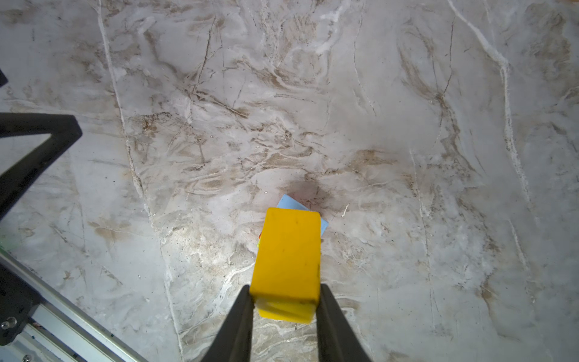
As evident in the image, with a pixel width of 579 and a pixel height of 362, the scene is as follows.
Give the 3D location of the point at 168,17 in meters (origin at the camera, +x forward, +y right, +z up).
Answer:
(0.283, -0.163, 0.212)

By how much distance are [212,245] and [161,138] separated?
0.506 ft

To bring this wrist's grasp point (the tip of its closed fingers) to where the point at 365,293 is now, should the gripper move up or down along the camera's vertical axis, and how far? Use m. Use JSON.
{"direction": "down", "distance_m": 0.093}

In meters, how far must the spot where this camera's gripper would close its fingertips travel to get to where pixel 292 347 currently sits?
0.240

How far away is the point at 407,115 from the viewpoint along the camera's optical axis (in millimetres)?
278

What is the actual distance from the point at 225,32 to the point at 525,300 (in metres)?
0.531

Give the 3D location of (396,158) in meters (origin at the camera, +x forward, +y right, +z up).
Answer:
(0.277, 0.152, 0.027)

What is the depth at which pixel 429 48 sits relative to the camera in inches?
11.03

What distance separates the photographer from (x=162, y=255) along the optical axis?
277 mm

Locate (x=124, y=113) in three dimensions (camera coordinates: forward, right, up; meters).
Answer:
(0.281, -0.223, 0.086)

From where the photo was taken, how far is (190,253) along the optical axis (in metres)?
0.276

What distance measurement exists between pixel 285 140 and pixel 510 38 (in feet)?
1.110

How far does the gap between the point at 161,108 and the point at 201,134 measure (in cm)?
6.5

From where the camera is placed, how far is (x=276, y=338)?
273 millimetres

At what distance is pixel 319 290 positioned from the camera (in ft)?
0.287

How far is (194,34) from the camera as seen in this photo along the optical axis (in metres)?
0.283

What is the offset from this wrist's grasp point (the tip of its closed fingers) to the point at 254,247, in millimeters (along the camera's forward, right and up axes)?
(181, -41, -35)

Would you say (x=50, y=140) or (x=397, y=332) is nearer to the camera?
(x=50, y=140)

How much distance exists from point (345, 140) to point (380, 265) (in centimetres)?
16.5

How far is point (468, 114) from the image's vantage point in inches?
10.93

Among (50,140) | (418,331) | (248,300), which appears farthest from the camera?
(418,331)

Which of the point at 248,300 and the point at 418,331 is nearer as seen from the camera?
the point at 248,300

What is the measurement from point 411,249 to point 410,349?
124 millimetres

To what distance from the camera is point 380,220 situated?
0.902 feet

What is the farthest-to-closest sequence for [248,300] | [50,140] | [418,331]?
1. [418,331]
2. [50,140]
3. [248,300]

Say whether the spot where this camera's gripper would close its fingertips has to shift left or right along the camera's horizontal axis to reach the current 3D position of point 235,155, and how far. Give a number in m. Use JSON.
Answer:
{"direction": "left", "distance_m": 0.067}
